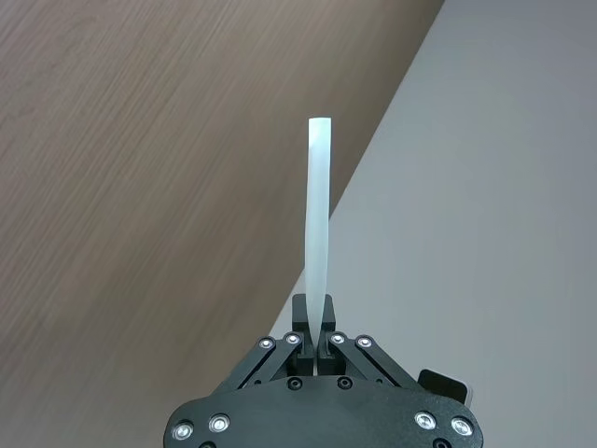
- camera-to-spot at <574, 132> distance: 75.1 centimetres.
- the spot at <326, 409> depth: 11.4 centimetres.
- the spot at <316, 93> range from camera: 58.7 centimetres.
- camera-nearest of the spot at <98, 287> and the spot at <341, 184>: The spot at <98, 287>.
- 3D distance between the spot at <341, 184> and the spot at <574, 132>: 49.0 centimetres.
- depth at the spot at <430, 85>: 88.5 centimetres.
